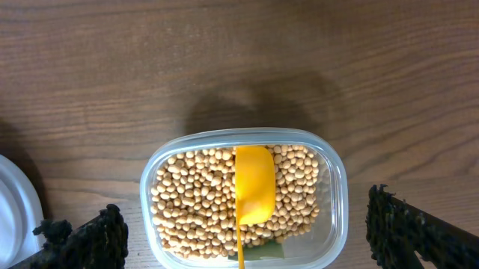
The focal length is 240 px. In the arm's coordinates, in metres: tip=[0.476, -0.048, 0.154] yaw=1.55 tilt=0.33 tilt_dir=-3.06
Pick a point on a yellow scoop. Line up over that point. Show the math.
Yellow scoop: at (255, 164)
Going straight down, the gripper lands at: (242, 164)
Error right in the picture ≈ 0.011 m
Error up in the picture ≈ 0.000 m
Picture right, in the arm's axes = (cos(yaw), sin(yaw)) = (cos(1.55), sin(1.55)) = (0.021, 1.000)
Picture up, in the arm's axes = (-sin(yaw), cos(yaw)) = (-1.000, 0.021)
Move = error right * picture right + error up * picture up = 0.011 * (0.021, 1.000) + 0.000 * (-1.000, 0.021) = (0.000, 0.011) m
New position = tip + move = (0.476, -0.048) + (0.000, 0.011) = (0.476, -0.037) m
Length of the move = sqrt(0.000^2 + 0.011^2) = 0.011 m
Lined up before moving (within 0.02 m)? 0.011 < 0.02, so yes
